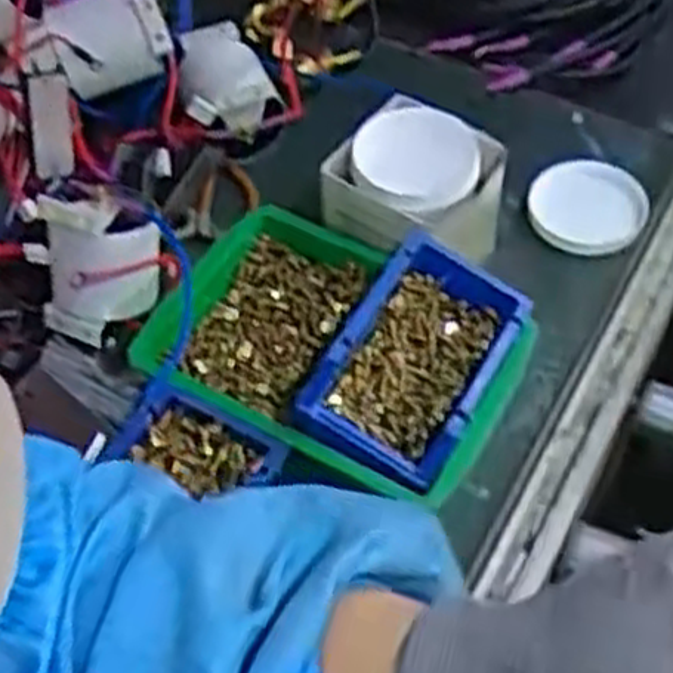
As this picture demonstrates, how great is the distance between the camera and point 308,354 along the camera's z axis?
801 millimetres

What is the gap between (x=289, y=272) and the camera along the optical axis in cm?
83.6

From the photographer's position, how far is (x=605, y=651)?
280mm

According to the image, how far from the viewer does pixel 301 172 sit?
102.7 cm

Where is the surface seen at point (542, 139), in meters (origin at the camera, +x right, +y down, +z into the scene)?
(0.180, -0.172, 0.955)

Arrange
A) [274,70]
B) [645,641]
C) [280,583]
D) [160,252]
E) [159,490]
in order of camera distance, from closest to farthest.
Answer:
[645,641], [280,583], [159,490], [160,252], [274,70]

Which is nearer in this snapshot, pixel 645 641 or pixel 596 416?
pixel 645 641

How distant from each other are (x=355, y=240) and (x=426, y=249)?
8.2 centimetres

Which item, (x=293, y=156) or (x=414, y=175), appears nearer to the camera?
(x=414, y=175)

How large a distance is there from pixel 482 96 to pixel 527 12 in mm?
159

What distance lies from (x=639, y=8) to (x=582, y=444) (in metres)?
0.53

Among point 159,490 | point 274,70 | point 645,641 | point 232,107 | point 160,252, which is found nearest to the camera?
point 645,641

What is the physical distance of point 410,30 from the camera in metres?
1.07

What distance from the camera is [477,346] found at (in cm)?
78.0

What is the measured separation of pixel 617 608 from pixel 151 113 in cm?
70.2

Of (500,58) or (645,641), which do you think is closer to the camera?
(645,641)

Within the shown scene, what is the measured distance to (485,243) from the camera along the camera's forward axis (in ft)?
2.80

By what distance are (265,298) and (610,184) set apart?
1.050 feet

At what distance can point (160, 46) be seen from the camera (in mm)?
897

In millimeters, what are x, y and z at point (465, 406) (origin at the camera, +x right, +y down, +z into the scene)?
(82, 44, 698)

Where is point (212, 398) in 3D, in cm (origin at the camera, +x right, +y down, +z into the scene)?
(-8.2, 4.1, 73.9)

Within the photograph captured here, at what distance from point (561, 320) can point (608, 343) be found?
0.159 ft

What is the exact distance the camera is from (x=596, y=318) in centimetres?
88.0
